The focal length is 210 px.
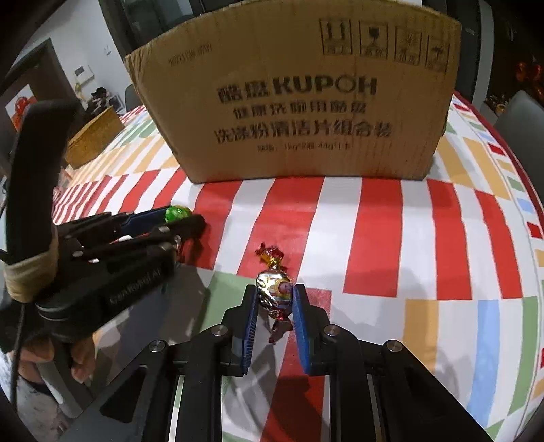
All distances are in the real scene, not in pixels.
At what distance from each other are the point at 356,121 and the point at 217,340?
0.495ft

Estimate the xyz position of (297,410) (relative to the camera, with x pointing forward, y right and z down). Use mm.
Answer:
(91, 13, 103)

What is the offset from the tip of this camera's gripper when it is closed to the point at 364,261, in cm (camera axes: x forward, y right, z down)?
(0.3, 6.0, -1.8)

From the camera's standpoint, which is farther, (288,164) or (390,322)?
(288,164)

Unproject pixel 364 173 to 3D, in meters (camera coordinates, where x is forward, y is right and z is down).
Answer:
(0.165, 0.077, -0.053)

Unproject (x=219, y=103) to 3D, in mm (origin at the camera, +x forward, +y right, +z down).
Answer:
(121, -39, -91)

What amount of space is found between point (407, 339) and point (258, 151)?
0.175m

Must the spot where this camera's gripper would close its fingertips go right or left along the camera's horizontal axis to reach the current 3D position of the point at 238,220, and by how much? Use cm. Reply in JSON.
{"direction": "left", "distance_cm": 3.1}

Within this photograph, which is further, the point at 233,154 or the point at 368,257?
the point at 233,154

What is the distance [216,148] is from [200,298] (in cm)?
12.0

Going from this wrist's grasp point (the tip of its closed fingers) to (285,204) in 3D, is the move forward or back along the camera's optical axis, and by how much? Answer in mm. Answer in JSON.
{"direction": "forward", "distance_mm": 41}

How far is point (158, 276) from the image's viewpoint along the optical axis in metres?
0.092

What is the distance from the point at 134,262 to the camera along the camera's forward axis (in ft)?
0.280

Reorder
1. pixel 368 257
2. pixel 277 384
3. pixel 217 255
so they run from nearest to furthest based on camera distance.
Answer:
1. pixel 277 384
2. pixel 368 257
3. pixel 217 255

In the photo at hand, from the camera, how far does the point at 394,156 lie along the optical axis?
141mm

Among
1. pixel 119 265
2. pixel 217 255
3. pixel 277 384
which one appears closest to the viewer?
pixel 119 265

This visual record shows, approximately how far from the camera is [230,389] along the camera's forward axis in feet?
0.339

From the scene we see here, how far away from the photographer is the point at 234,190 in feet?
0.624

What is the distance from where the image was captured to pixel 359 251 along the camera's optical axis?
0.137 m

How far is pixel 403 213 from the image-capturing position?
5.71 inches

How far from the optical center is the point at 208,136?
148mm

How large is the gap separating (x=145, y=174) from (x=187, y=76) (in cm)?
20.0

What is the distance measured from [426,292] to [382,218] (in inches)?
2.57

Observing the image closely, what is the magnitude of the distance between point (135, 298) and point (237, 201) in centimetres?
12.3

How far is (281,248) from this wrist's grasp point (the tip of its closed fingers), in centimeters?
3.4

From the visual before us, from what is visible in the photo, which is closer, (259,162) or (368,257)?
(368,257)

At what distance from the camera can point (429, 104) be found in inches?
3.59
